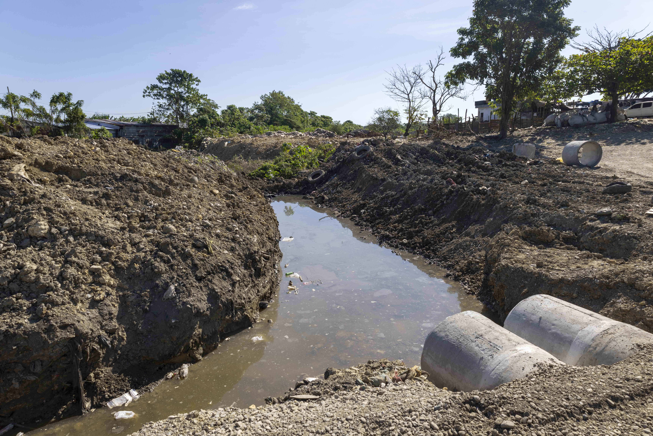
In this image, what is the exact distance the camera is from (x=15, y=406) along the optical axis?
12.5ft

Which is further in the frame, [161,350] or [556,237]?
[556,237]

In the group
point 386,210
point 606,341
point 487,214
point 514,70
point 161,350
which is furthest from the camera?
point 514,70

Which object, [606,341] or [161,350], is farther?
[161,350]

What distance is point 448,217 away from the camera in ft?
32.1

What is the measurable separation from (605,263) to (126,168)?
26.4ft

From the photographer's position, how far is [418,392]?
3.52 meters

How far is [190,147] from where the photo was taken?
103 feet

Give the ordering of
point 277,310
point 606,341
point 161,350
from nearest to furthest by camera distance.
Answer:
point 606,341 → point 161,350 → point 277,310

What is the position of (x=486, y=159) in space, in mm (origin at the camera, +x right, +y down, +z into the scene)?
(5892, -2166, 14062)

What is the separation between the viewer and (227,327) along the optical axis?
18.5 ft

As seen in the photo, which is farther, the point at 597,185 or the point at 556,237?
the point at 597,185

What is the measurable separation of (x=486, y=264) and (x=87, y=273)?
644 centimetres

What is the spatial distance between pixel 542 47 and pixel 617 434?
22542mm

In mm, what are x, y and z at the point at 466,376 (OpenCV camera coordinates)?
(1348, 1523, 3688)

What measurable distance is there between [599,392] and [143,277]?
5026mm

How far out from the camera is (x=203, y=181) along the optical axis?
8766 millimetres

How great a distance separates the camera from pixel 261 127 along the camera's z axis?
3581cm

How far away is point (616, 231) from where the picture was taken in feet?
20.3

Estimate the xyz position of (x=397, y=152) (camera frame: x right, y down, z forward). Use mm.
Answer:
(3126, -2878, 16797)

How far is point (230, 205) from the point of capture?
8398 mm

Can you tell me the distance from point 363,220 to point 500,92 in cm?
1505

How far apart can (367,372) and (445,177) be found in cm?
857
